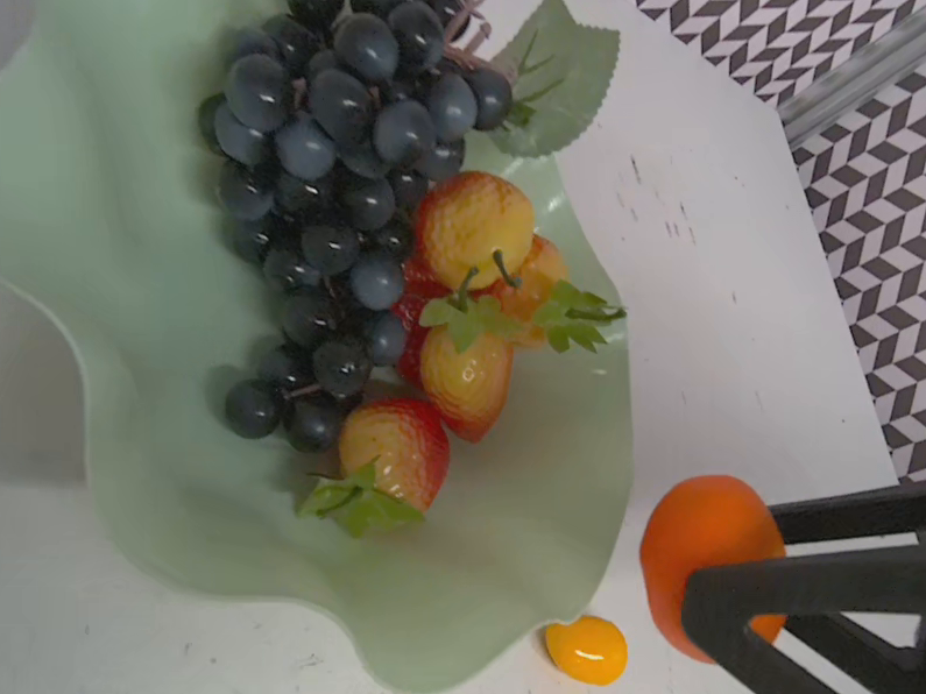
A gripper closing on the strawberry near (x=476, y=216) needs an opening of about 3.7cm.
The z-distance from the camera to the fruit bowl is 20.3cm.
